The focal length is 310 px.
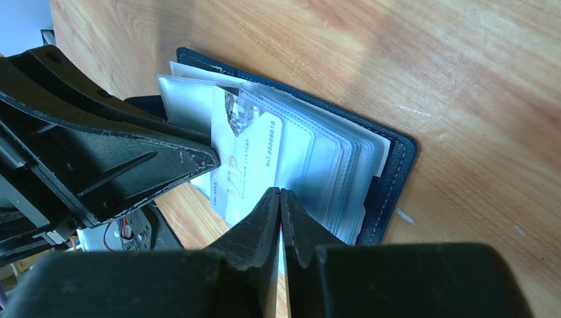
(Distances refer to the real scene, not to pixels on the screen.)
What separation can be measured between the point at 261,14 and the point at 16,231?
181 mm

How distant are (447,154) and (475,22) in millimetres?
42

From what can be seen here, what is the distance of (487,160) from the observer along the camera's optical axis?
97 mm

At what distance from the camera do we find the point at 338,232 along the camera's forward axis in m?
0.135

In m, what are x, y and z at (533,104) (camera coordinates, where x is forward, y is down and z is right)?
(0.085, -0.015, 0.071)

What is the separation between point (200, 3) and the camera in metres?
0.184

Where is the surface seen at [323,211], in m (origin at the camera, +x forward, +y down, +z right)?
(0.136, 0.023, 0.019)

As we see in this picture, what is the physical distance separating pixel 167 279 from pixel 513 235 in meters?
0.109

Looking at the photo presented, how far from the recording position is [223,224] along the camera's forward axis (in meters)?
0.237

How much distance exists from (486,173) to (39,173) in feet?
0.681

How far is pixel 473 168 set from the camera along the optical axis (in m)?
0.100

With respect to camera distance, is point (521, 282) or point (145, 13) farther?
point (145, 13)

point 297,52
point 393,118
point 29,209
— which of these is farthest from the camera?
point 29,209

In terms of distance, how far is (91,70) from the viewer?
0.377 meters

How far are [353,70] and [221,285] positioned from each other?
10.5cm

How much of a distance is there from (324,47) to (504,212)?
0.090 meters

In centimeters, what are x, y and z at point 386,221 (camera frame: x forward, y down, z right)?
(12.5, 2.6, 4.3)

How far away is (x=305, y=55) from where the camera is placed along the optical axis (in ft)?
0.452

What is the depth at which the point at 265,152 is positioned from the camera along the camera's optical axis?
5.99 inches

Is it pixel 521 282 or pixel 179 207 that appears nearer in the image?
pixel 521 282

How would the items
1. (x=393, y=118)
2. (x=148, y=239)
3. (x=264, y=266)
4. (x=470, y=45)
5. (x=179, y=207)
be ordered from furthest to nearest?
(x=148, y=239) > (x=179, y=207) > (x=393, y=118) > (x=470, y=45) > (x=264, y=266)

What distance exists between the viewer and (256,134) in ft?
0.501

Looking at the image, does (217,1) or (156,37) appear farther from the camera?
(156,37)
